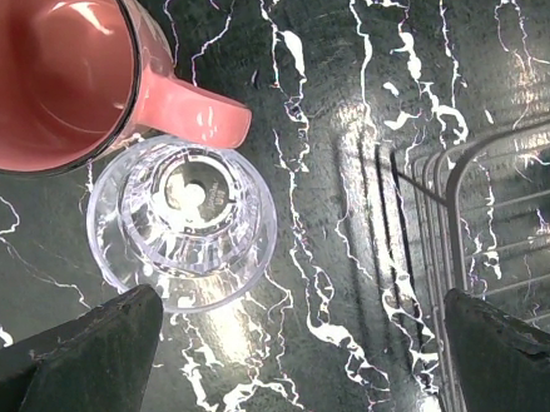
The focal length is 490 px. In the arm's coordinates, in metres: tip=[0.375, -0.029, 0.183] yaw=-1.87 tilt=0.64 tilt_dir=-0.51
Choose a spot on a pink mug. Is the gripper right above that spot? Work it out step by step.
Pink mug: at (40, 65)
Going straight down, the gripper lands at: (268, 202)
Error right in the picture ≈ -0.125 m
Error up in the picture ≈ 0.079 m
Picture right, in the arm's axes = (cos(yaw), sin(yaw)) = (cos(-1.87), sin(-1.87)) = (-0.295, -0.956)
Picture up, in the arm's axes = (-sin(yaw), cos(yaw)) = (0.956, -0.295)
Move = error right * picture right + error up * picture up = -0.125 * (-0.295, -0.956) + 0.079 * (0.956, -0.295) = (0.112, 0.096) m
Goal = tip + move = (0.375, -0.029) + (0.112, 0.096) = (0.487, 0.067) m
Distance to move = sqrt(0.112^2 + 0.096^2) = 0.148 m
Lined up (within 0.02 m)? 0.148 >= 0.02, so no
